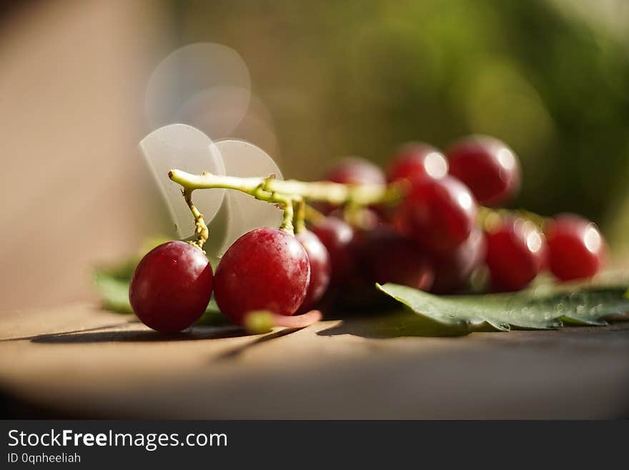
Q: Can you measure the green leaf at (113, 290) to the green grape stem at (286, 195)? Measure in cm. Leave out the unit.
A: 6
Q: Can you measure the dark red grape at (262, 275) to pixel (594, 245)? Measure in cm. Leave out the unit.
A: 13
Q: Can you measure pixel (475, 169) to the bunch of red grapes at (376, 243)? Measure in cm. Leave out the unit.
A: 5
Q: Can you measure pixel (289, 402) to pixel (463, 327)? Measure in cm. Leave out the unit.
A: 5
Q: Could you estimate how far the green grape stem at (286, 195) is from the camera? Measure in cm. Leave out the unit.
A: 21
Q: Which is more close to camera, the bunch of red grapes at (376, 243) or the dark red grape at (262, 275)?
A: dark red grape
